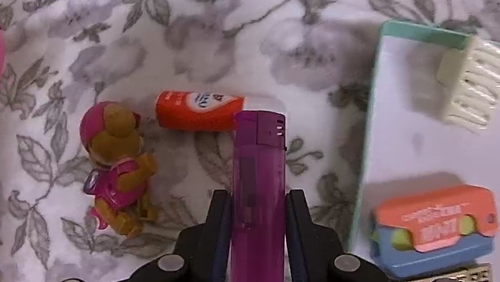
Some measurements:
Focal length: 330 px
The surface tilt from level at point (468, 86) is 43 deg.
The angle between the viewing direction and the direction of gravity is 21 deg.
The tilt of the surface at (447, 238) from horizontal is 9 deg.
